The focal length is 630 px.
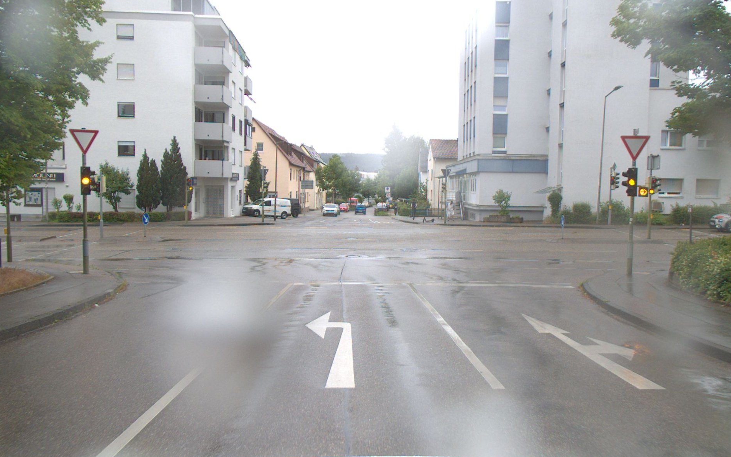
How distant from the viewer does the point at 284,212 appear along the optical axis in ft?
199

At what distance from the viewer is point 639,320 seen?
983 cm

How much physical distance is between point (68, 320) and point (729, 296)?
37.4ft

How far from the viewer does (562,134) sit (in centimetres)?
4569

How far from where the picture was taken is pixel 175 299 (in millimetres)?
12805

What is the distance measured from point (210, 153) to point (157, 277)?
35964 millimetres

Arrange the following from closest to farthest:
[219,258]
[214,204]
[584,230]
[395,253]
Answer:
[219,258] < [395,253] < [584,230] < [214,204]

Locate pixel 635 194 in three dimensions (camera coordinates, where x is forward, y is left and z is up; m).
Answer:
(44.21, -19.15, 2.33)

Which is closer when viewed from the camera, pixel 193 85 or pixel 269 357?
pixel 269 357

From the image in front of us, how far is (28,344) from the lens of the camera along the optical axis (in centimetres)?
810

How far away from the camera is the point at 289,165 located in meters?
79.0

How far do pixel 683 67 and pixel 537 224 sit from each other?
2890 cm

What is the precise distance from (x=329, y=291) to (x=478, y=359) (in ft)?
22.4

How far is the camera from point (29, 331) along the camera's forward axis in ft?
29.4

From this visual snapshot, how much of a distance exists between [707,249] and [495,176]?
120 ft

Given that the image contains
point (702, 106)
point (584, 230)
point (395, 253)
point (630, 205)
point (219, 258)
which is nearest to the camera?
point (702, 106)

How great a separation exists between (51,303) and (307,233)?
987 inches

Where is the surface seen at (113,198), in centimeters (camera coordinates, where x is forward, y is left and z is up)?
(4490, 1798, 205)

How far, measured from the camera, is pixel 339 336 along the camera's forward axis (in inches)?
326

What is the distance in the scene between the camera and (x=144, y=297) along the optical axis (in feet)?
43.8

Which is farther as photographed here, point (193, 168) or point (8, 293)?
point (193, 168)

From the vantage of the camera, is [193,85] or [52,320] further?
[193,85]

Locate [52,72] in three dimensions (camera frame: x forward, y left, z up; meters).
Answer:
(15.30, 7.61, 3.61)
